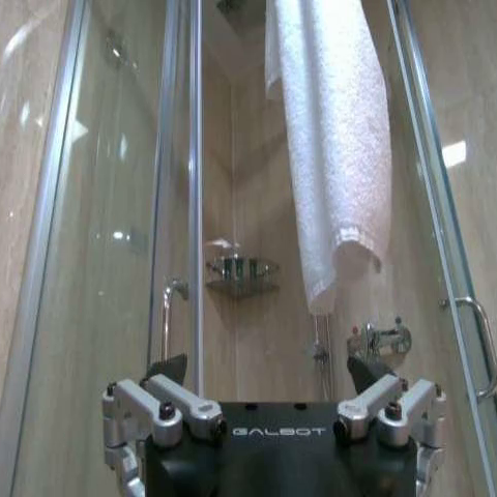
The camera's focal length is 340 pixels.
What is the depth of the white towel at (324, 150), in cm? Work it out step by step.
True size ≈ 14.6 cm
Edges: (290, 158), (389, 138)
Apparent size = √((389 - 290)² + (158 - 138)²) = 101 px
Depth = focal length × true size / apparent size = 340 × 14.6 / 101 = 49.1 cm
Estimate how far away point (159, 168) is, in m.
0.61
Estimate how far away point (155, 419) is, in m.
0.12
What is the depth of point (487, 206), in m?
1.04
